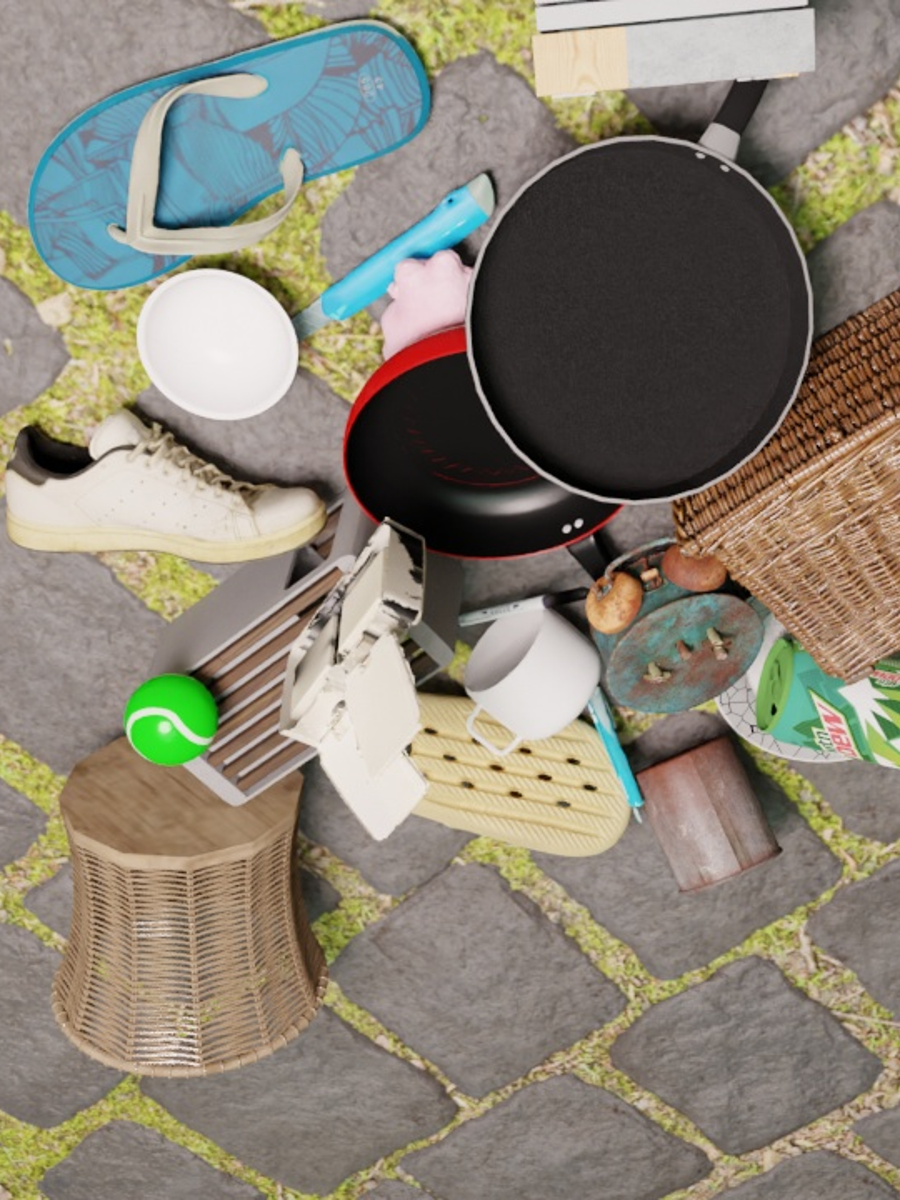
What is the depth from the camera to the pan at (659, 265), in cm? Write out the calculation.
Edge pixels: (638, 136), (638, 502)
Actual size parallel to the image plane ≈ 23.0 cm
Size in pixels = 502 - 136 = 366 px
Focal length ≈ 1530 px
Distance = focal length * actual size / size in pixels = 1530 * 23.0 / 366 = 96.1 cm
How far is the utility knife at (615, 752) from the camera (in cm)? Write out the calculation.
Edge pixels: (592, 691), (639, 818)
Actual size parallel to the image plane ≈ 10.8 cm
Size in pixels = sqrt((639 - 592)^2 + (818 - 691)^2) = 135 px
Distance = focal length * actual size / size in pixels = 1530 * 10.8 / 135 = 122.4 cm
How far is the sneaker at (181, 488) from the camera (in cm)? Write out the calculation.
Edge pixels: (3, 480), (326, 504)
Actual size parallel to the image plane ≈ 23.5 cm
Size in pixels = sqrt((326 - 3)^2 + (504 - 480)^2) = 324 px
Distance = focal length * actual size / size in pixels = 1530 * 23.5 / 324 = 111.0 cm
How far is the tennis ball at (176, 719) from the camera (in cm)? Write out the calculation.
Edge pixels: (123, 719), (218, 719)
Actual size parallel to the image plane ≈ 6.8 cm
Size in pixels = 218 - 123 = 95 px
Distance = focal length * actual size / size in pixels = 1530 * 6.8 / 95 = 109.5 cm
